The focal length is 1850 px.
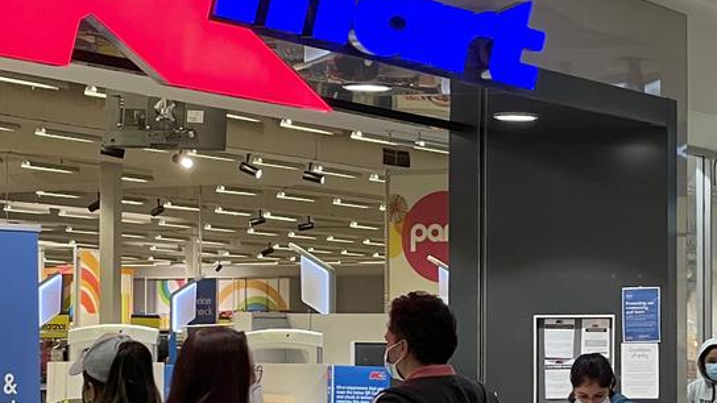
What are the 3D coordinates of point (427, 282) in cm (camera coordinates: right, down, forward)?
(51, 60, 1378)

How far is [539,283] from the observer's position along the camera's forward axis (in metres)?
10.4

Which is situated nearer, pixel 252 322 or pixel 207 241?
pixel 252 322

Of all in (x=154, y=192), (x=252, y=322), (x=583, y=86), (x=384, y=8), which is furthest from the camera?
(x=154, y=192)

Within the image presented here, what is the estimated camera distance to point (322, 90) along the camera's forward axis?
8384mm

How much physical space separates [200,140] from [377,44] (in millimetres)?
4805

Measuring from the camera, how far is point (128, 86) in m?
10.5

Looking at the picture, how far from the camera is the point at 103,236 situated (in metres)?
15.0

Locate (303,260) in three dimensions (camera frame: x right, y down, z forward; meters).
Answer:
(-0.37, 0.40, 12.66)

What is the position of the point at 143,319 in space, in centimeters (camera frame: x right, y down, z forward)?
(-190, 104, 1658)

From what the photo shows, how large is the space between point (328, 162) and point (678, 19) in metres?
5.16

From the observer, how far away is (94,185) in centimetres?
1554

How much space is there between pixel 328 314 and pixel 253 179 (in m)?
6.72

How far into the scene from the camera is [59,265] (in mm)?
17984

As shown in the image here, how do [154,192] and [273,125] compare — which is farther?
[154,192]

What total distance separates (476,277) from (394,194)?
3.82 meters

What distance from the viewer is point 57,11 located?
6304 millimetres

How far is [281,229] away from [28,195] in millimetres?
7208

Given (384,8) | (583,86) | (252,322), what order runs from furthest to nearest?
(252,322), (583,86), (384,8)

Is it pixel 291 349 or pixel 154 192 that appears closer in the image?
pixel 291 349

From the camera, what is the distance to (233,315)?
12164 millimetres

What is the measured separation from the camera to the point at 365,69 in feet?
26.4

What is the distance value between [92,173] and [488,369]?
5.28 meters
